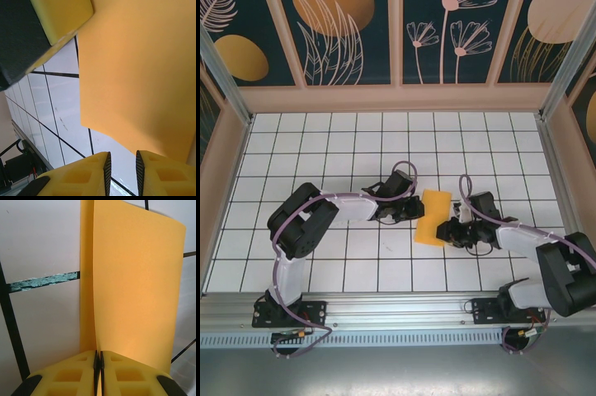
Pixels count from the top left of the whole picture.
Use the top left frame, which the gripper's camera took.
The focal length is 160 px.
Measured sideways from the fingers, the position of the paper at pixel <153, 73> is 0.017 meters to the right.
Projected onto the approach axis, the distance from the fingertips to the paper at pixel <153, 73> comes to 0.021 meters.
